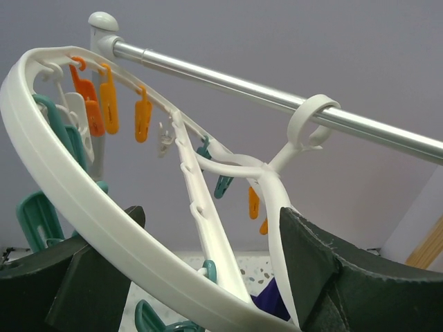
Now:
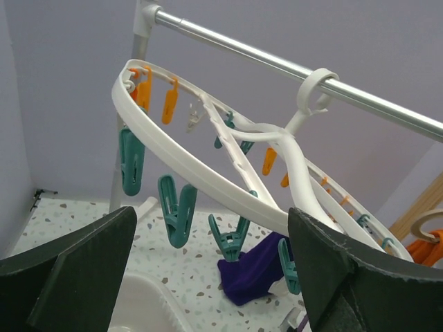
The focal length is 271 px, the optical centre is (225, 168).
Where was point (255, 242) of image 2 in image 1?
[259, 288]
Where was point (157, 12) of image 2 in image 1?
[115, 43]
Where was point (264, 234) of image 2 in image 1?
[267, 278]
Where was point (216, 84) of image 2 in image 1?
[199, 118]
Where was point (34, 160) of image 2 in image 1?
[2, 215]
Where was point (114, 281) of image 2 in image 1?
on the gripper
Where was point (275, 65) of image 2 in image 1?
[258, 95]
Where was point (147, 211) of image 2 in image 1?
hidden
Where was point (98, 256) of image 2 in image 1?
on the gripper
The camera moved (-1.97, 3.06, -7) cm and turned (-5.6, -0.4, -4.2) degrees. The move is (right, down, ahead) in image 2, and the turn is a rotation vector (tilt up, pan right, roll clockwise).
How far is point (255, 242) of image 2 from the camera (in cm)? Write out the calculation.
Same point in image 1: (259, 288)
Lens distortion: small
Corrected for the turn = (259, 288) rotated by (5.6, 0.4, 4.2) degrees = (252, 260)
Shift in y = 260 − 242 = 18 px
Pixels from centre = 260 − 168 = 92 px
Depth = (focal length × move down − pixels from centre × move ahead) / shift = (271 × 3.06 − 92 × (-7)) / 18 = (829.26 − (-644)) / 18 = 1473.26 / 18 = 81.8 cm
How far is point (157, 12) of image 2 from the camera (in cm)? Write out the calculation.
Same point in image 1: (115, 43)
Lens distortion: small
Corrected for the turn = (115, 43) rotated by (5.6, 0.4, 4.2) degrees = (122, 1)
Shift in x = 122 − 157 = -35 px
Pixels from centre = 122 − 225 = -103 px
Depth = (focal length × move right − pixels from centre × move ahead) / shift = (271 × (-1.97) − (-103) × (-7)) / (-35) = (-533.87 − 721) / (-35) = -1254.87 / (-35) = 35.9 cm
